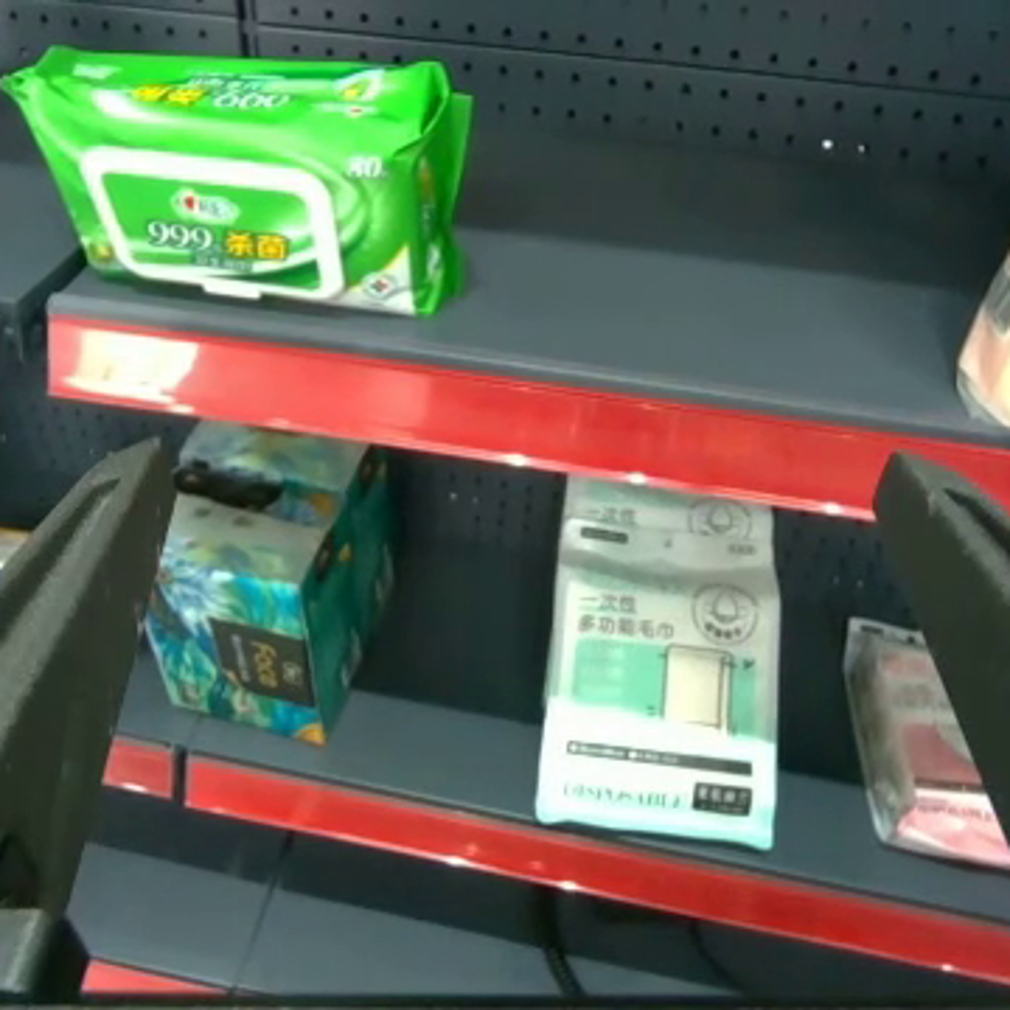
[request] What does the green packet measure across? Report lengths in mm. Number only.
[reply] 101
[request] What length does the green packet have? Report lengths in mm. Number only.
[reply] 175
